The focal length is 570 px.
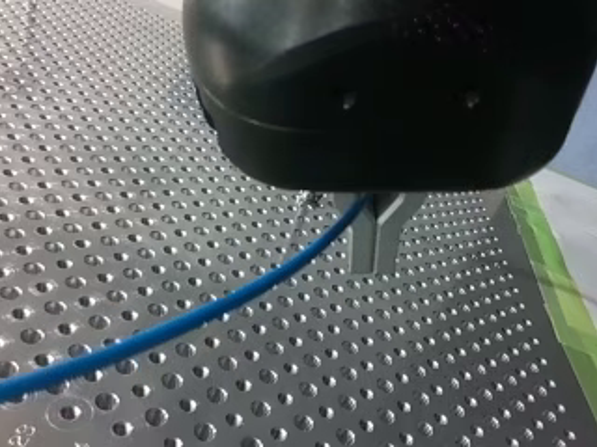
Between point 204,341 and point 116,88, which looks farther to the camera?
point 116,88

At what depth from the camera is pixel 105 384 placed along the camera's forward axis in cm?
23.1

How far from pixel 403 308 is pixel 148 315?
0.158 m

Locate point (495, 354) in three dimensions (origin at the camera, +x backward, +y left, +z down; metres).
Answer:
(-0.341, -0.121, 0.081)

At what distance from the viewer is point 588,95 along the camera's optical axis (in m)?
1.034

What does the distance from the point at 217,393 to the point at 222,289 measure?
70mm

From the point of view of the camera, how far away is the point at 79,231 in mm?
309

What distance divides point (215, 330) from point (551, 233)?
1.330ft

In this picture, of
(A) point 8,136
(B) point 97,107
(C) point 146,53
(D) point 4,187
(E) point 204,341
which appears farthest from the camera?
(C) point 146,53

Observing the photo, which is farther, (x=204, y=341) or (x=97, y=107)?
(x=97, y=107)

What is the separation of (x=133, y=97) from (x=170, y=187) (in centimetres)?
14.3

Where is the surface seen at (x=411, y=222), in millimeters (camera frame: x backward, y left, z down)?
(-460, -92, -1)

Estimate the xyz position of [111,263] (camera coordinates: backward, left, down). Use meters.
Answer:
(-0.295, 0.096, 0.021)

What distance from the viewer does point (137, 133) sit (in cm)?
42.9

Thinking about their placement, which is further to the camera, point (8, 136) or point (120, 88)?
point (120, 88)

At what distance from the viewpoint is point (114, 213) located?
1.106 ft

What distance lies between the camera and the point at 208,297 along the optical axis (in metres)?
0.299

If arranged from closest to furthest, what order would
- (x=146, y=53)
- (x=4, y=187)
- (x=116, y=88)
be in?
(x=4, y=187) < (x=116, y=88) < (x=146, y=53)

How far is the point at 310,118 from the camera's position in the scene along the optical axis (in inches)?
3.62

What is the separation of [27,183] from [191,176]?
0.348 feet

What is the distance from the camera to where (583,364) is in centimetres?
36.7

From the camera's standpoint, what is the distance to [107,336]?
0.829 ft

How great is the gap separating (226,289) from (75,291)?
7.5cm
